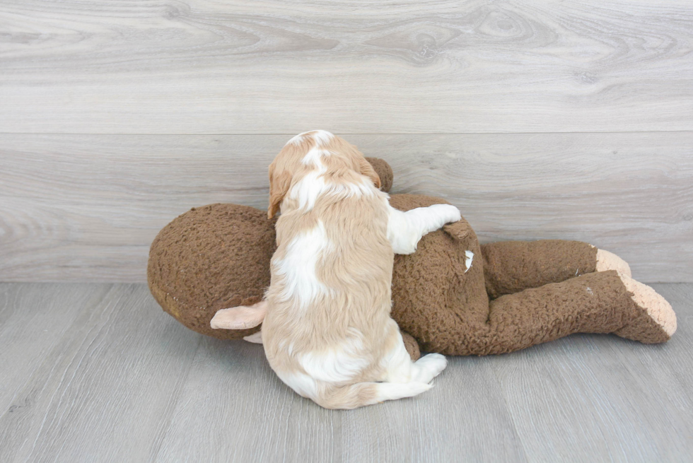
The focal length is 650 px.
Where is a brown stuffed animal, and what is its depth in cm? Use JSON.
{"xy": [423, 282], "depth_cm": 65.7}
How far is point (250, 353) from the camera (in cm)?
71.1
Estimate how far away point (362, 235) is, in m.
0.609
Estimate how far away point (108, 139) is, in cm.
76.6
